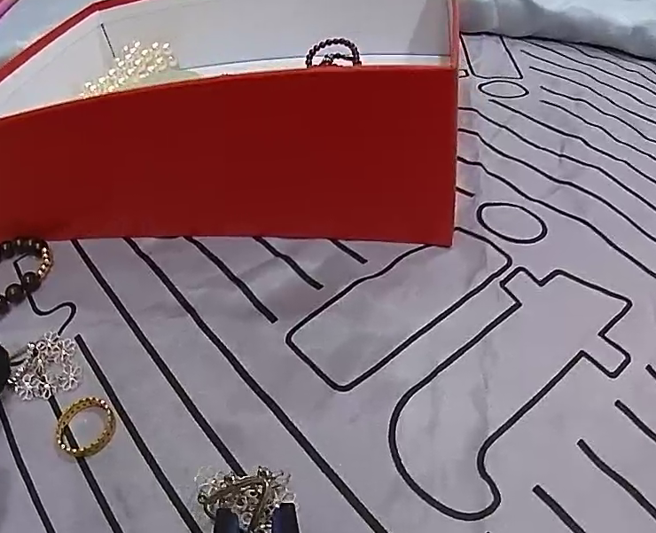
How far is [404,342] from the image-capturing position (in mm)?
161

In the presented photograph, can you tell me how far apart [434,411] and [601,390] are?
5.1 centimetres

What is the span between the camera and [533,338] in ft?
0.518

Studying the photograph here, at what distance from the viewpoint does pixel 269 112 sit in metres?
0.164

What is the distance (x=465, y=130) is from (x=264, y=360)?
0.149m

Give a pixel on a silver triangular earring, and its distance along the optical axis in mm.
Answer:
(246,488), 132 mm

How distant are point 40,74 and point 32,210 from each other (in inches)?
4.72

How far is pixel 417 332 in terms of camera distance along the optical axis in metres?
0.164

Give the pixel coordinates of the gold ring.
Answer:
(83, 427)

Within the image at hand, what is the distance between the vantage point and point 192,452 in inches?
5.65

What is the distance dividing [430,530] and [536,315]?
76mm

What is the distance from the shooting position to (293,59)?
330 millimetres

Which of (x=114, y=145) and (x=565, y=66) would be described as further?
(x=565, y=66)

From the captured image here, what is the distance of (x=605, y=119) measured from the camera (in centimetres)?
24.8

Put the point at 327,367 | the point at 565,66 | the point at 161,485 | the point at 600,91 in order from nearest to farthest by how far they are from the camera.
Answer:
the point at 161,485 → the point at 327,367 → the point at 600,91 → the point at 565,66

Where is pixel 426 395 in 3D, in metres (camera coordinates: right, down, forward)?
(0.028, 0.035, 0.148)

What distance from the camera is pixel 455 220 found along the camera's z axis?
183 mm

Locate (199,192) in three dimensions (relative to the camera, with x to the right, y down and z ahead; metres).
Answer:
(-0.045, -0.027, 0.193)

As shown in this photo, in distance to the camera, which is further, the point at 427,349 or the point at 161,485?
the point at 427,349
